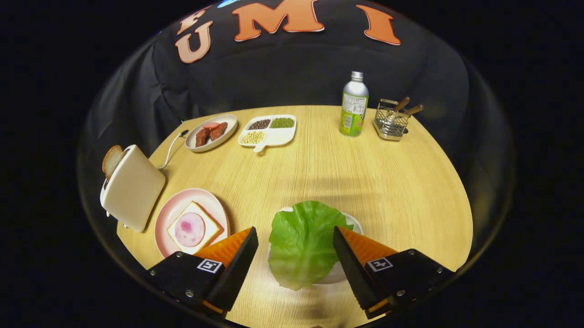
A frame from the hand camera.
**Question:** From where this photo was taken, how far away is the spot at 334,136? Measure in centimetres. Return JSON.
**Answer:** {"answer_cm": 38.1}

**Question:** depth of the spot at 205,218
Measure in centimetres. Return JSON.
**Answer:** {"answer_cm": 21.6}

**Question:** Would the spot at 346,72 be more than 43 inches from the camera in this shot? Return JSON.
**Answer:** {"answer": false}

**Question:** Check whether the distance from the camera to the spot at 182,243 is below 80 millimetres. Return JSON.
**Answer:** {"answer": false}

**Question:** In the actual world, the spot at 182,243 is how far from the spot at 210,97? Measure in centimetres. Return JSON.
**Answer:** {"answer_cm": 86.1}

